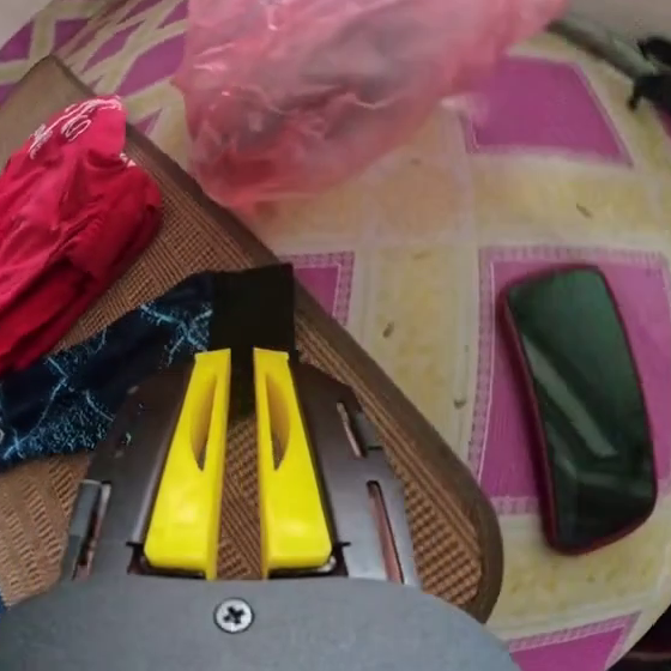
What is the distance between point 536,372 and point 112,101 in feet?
1.988

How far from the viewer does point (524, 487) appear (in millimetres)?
225

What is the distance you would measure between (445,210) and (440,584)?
0.301 metres

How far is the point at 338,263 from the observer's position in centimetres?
29.2

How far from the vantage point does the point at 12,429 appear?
0.277 metres

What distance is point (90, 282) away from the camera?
0.303 m

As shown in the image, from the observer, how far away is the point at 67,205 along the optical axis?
0.280 meters

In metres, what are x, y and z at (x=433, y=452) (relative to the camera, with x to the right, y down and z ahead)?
(0.075, 0.084, 0.242)

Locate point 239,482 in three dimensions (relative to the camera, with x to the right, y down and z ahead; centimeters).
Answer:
(-7.4, 11.8, 24.7)

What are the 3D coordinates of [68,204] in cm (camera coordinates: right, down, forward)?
(-28.5, -15.4, 27.9)

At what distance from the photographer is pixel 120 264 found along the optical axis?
0.314m

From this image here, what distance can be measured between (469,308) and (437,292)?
28 mm

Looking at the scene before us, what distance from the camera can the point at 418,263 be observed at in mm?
282

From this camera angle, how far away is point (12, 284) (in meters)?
0.272

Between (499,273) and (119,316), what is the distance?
1.213 ft

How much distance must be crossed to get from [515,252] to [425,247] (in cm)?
7.8

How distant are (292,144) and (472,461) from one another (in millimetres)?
271

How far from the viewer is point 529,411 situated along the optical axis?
239 mm
